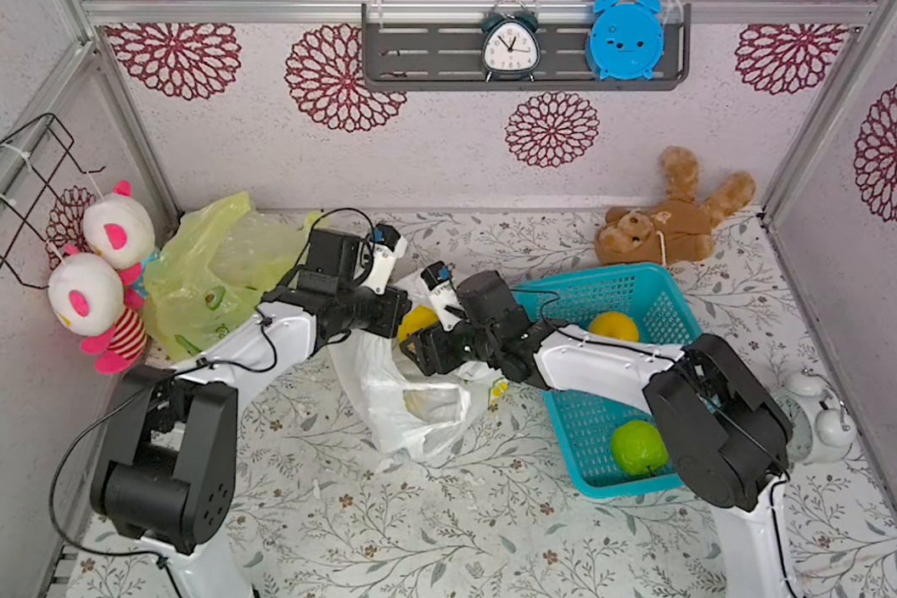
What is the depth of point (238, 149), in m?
1.160
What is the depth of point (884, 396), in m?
0.981
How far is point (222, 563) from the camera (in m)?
0.596
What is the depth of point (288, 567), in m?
0.827
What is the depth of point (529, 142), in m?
1.179
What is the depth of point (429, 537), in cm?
85.0
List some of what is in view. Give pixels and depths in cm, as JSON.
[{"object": "brown teddy bear", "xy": [680, 228], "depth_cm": 111.0}, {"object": "dark green alarm clock", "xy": [512, 46], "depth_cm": 91.9}, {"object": "black wire rack", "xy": [8, 215], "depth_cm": 76.5}, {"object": "blue alarm clock", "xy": [627, 28], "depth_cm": 91.7}]
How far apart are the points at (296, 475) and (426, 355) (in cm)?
25.9
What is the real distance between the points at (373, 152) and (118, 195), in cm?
43.6
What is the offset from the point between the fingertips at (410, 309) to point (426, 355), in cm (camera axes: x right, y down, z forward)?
2.6, 6.1, -6.8
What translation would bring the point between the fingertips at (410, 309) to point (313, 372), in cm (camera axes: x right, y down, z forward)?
-15.9, 10.6, 6.9
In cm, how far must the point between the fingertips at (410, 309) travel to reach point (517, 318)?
21.1
